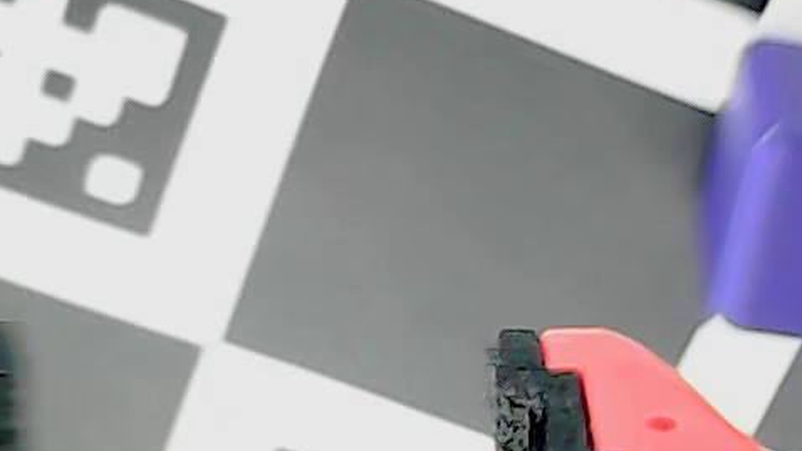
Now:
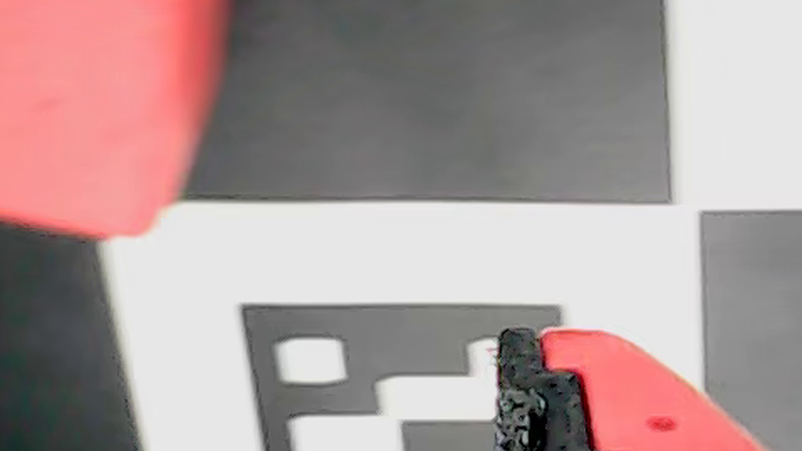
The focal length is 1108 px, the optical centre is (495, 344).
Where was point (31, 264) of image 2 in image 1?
out of view
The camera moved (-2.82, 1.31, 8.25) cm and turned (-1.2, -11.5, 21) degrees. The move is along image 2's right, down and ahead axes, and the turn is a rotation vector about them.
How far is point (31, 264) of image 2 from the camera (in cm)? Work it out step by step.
Same point in image 1: out of view, so can't triangulate
Depth ≈ 21.0 cm
